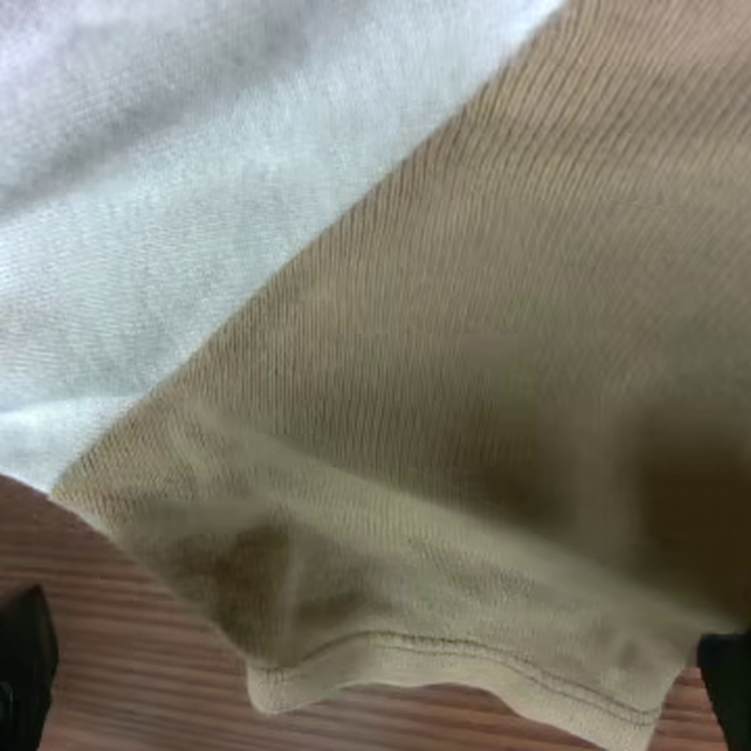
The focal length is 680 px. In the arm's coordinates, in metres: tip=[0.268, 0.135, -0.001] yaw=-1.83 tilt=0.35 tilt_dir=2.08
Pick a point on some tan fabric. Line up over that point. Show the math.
Tan fabric: pixel (718, 232)
Where the gripper would land: (411, 560)
Error right in the picture ~ 0.028 m
Error up in the picture ~ 0.057 m
Picture right, in the arm's axes = (cos(yaw), sin(yaw)) = (cos(-1.83), sin(-1.83)) = (-0.256, -0.967)
Picture up, in the arm's axes = (-sin(yaw), cos(yaw)) = (0.967, -0.256)
Move = error right * picture right + error up * picture up = 0.028 * (-0.256, -0.967) + 0.057 * (0.967, -0.256) = (0.048, -0.042) m
Goal = tip + move = (0.268, 0.135) + (0.048, -0.042) = (0.316, 0.093) m
Distance to move = sqrt(0.048**2 + (-0.042)**2) = 0.064 m
Already lined up (within 0.02 m)? 0.064 >= 0.02, so no
